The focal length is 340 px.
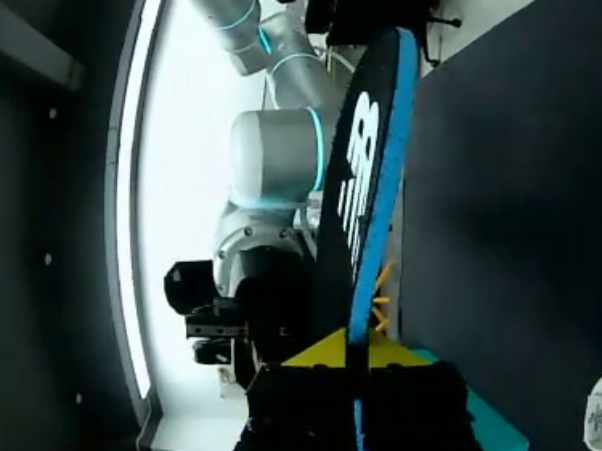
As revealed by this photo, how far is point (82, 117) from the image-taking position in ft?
8.52

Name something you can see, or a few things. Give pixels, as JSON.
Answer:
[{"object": "insole", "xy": [366, 177]}]

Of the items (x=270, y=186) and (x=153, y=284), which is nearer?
(x=270, y=186)

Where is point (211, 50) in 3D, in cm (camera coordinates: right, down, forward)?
(-94.7, -167.6, 294.6)

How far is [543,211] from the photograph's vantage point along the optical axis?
0.38m

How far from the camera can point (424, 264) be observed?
0.78m

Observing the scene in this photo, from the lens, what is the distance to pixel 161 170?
3071 millimetres

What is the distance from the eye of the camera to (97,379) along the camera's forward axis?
2.83 m

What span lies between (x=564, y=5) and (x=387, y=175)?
0.47 metres

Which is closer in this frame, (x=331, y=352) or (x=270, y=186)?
(x=331, y=352)

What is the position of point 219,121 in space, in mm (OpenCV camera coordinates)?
(-796, -960, 3040)

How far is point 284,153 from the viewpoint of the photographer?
0.33m

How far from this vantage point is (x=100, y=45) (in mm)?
2526

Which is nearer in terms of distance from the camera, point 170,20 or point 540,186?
point 540,186

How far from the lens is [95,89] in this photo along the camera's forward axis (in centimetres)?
258.7

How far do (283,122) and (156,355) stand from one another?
12.102 feet

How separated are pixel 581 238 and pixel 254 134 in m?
0.40

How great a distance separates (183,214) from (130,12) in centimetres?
209.4
